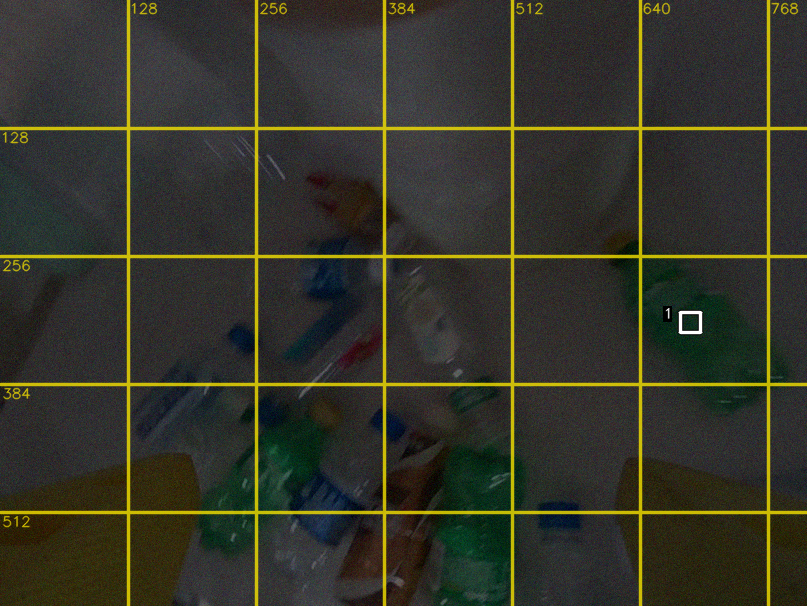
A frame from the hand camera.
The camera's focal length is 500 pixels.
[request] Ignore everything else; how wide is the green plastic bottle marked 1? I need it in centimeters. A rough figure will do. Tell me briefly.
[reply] The green plastic bottle marked 1: about 6 centimeters.
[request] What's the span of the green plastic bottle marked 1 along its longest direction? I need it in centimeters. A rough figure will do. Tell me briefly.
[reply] It's about 16 centimeters long.
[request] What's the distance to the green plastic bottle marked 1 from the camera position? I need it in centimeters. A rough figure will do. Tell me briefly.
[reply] About 34 centimeters from the camera.
